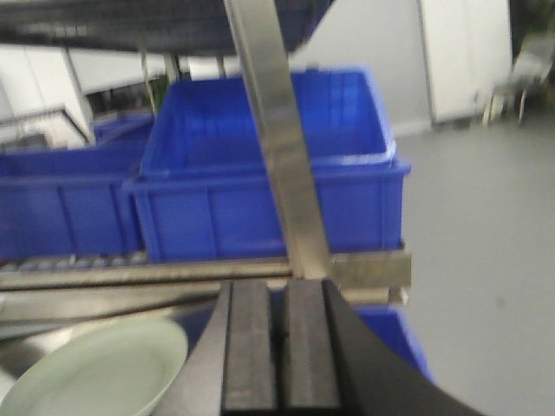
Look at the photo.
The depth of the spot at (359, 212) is 683 millimeters.
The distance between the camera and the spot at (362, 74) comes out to 1007 millimeters.
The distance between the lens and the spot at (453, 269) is 2005 millimeters.
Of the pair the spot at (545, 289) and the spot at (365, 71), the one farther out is the spot at (545, 289).
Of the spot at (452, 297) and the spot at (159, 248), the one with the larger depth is the spot at (452, 297).
